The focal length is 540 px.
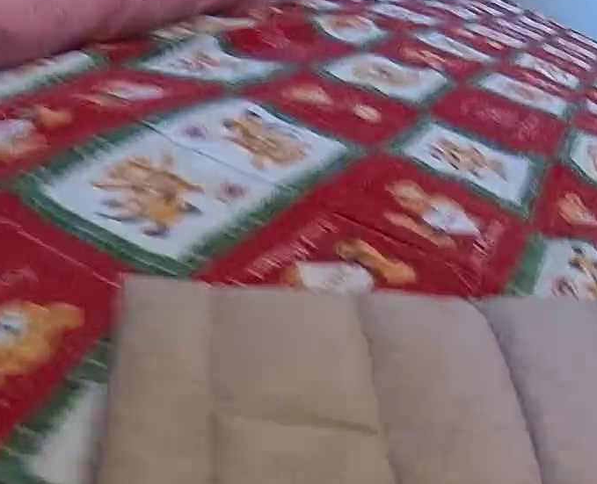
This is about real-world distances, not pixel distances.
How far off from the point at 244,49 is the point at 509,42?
1.447ft

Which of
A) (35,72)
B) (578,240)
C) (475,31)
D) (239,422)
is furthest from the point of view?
(475,31)

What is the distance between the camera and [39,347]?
0.488 ft

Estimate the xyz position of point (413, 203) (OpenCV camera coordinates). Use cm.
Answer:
(5.7, -2.1, 26.5)

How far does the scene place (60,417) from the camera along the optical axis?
130mm

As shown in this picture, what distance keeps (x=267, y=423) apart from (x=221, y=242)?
3.78 inches

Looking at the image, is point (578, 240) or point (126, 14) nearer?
point (578, 240)

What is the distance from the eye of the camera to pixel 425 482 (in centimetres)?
12.0

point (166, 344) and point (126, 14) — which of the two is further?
point (126, 14)

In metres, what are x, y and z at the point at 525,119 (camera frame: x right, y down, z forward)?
(0.180, -0.107, 0.403)

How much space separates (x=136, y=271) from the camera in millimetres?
184

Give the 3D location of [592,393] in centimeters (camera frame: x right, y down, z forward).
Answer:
(9.5, 4.2, 15.0)

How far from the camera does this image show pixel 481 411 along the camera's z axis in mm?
140

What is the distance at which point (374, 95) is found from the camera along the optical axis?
1.256 feet

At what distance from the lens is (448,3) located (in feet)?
2.807

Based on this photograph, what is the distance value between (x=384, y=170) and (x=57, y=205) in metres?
0.165

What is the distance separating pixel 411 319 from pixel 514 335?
3.6 centimetres

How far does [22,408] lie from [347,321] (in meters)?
0.097

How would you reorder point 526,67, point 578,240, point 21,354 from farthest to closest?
1. point 526,67
2. point 578,240
3. point 21,354

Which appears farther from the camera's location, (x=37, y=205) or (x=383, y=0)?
(x=383, y=0)

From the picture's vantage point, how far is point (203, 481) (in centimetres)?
10.9

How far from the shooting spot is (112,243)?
0.640ft

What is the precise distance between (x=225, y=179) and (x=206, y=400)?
13.8 centimetres
